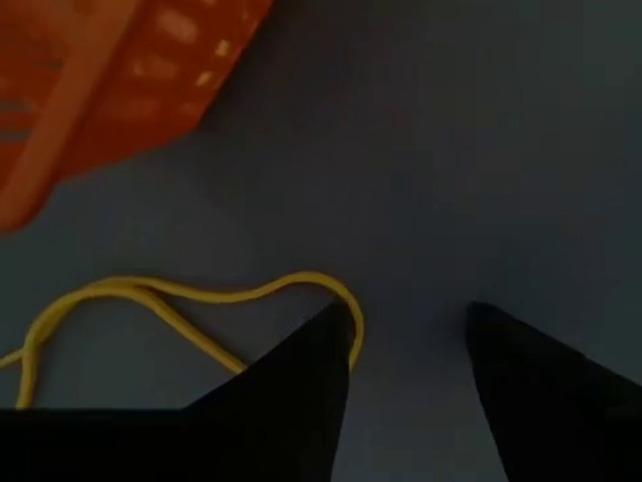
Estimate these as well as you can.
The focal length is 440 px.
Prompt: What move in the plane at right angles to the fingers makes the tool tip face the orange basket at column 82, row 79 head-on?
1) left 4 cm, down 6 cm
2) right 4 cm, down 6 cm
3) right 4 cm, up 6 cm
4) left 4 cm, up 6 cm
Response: 4

